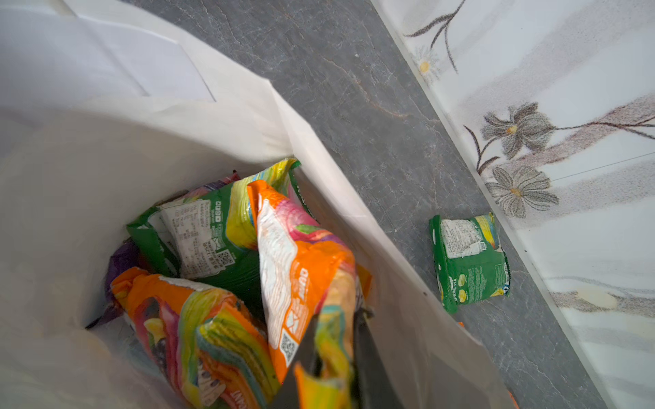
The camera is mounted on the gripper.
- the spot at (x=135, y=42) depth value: 4 inches
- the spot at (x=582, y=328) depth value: 17 inches
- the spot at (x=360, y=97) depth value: 16 inches
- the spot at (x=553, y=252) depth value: 16 inches
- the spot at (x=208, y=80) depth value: 5 inches
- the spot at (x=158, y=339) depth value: 5 inches
